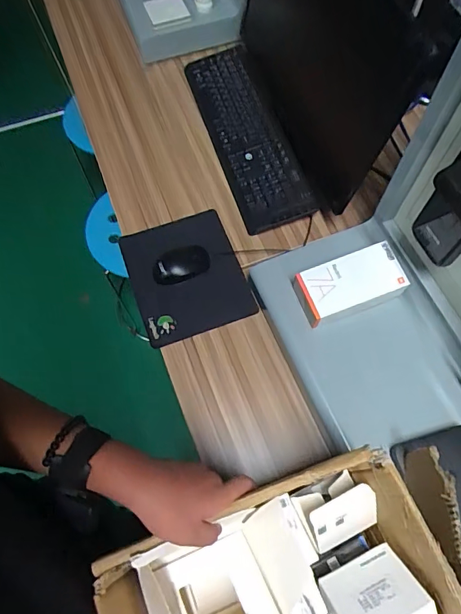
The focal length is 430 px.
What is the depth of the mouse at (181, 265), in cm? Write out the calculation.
Opposite edges: (152, 274), (209, 255)
Real size ≈ 10.9 cm
Size in the image = √((209 - 152)² + (274 - 255)²) = 60 px
Distance = focal length · real size / size in the image = 430 · 10.9 / 60 = 78.1 cm
